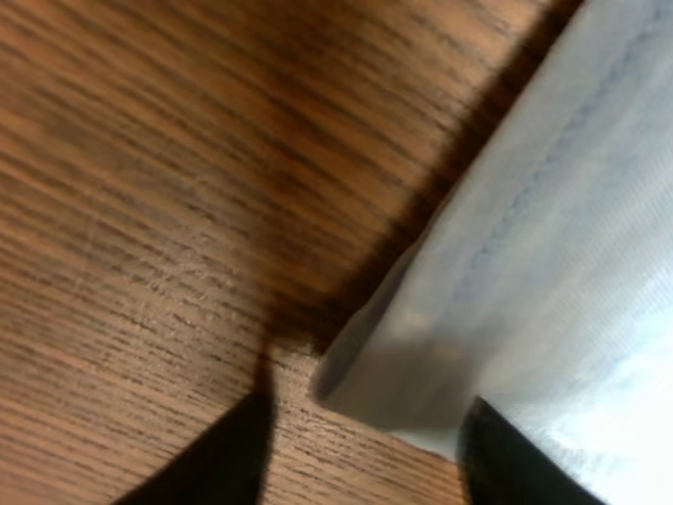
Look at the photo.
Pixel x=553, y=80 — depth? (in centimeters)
7.2

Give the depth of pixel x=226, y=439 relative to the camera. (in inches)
2.8

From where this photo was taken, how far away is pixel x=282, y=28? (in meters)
0.072

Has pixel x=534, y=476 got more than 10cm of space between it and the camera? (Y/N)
N

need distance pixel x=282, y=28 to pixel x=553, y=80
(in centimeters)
4.4

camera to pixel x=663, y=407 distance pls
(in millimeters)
97

